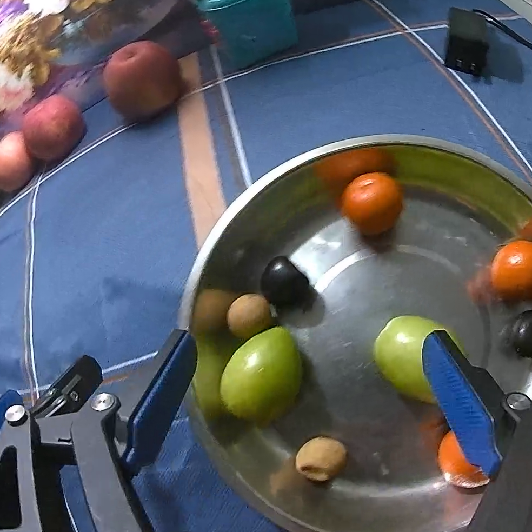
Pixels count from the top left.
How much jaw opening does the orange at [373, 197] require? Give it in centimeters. 3.5 cm
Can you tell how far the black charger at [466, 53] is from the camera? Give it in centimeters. 23.2 cm
